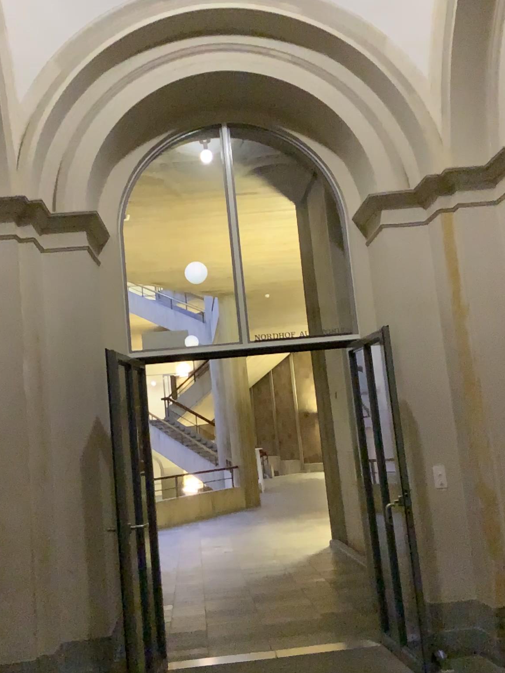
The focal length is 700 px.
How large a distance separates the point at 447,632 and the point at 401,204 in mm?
2832

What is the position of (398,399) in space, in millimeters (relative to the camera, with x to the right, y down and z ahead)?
(990, 424, 4795)

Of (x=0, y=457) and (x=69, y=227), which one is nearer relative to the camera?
(x=0, y=457)

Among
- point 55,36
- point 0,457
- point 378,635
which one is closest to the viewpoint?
point 0,457

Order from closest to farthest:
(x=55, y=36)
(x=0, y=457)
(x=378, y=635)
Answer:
(x=0, y=457)
(x=55, y=36)
(x=378, y=635)

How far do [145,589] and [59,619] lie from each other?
1.85 feet

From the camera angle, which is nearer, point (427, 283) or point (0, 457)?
point (0, 457)

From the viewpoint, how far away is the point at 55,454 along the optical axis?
440cm

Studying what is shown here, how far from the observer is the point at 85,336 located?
4.85 metres

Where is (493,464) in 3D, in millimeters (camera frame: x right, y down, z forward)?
(1514, 805, 4447)

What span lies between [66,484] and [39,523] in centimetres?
30

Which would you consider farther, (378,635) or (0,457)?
(378,635)

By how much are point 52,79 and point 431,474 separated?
3625 millimetres

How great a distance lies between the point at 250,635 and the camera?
16.3 ft

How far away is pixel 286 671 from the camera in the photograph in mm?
4348

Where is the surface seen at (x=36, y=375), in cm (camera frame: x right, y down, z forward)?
(-139, 25, 445)

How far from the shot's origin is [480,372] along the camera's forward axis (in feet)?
15.0

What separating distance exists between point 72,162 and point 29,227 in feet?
1.80

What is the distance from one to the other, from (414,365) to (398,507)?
97 centimetres

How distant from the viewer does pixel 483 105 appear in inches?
175

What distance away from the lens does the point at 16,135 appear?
14.7 feet

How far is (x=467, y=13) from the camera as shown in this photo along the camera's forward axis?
174 inches

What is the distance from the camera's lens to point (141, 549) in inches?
178
